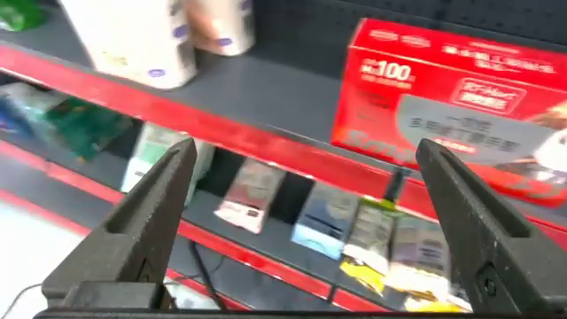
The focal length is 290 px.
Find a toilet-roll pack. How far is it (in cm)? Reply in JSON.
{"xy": [133, 35], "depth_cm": 36.1}
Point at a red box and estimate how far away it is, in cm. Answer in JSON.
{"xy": [461, 97], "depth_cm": 24.9}
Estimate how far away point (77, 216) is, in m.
1.10
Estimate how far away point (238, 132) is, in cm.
37.5
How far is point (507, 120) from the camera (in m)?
0.25
